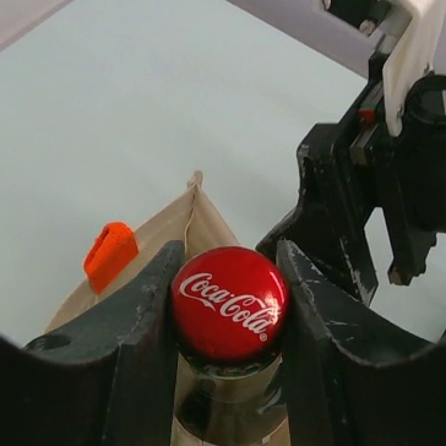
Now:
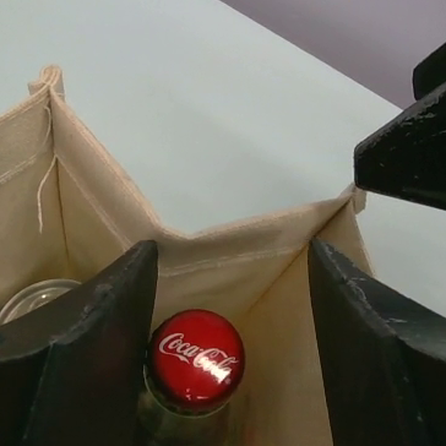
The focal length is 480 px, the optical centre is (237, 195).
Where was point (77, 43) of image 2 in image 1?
[165, 78]
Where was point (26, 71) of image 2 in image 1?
[130, 105]
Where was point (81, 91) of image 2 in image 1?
[171, 118]
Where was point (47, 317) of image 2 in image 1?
on the gripper
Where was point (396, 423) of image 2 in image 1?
on the gripper
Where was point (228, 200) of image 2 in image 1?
[284, 199]
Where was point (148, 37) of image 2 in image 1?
[218, 68]
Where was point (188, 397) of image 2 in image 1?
moved
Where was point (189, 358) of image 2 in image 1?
moved
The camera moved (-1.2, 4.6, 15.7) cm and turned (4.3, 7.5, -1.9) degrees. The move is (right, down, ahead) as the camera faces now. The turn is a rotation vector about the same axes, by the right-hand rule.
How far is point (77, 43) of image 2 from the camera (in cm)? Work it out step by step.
Match in image 1: (165, 78)
Lens distortion: small
Corrected for the turn = (165, 78) rotated by (-4.3, -7.5, 1.9) degrees = (104, 109)
Shift in y = 109 − 43 = 66 px
Pixels from centre = 109 − 195 = -86 px
Depth = (focal length × move down − pixels from centre × move ahead) ÷ shift = (480 × 4.6 − (-86) × 15.7) ÷ 66 = (2208 − (-1350.2)) ÷ 66 = 3558.2 ÷ 66 = 53.9 cm
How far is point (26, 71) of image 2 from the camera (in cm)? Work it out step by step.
Match in image 1: (130, 105)
Lens distortion: small
Corrected for the turn = (130, 105) rotated by (-4.3, -7.5, 1.9) degrees = (66, 135)
Shift in y = 135 − 71 = 64 px
Pixels from centre = 135 − 195 = -60 px
Depth = (focal length × move down − pixels from centre × move ahead) ÷ shift = (480 × 4.6 − (-60) × 15.7) ÷ 64 = (2208 − (-942)) ÷ 64 = 3150 ÷ 64 = 49.2 cm
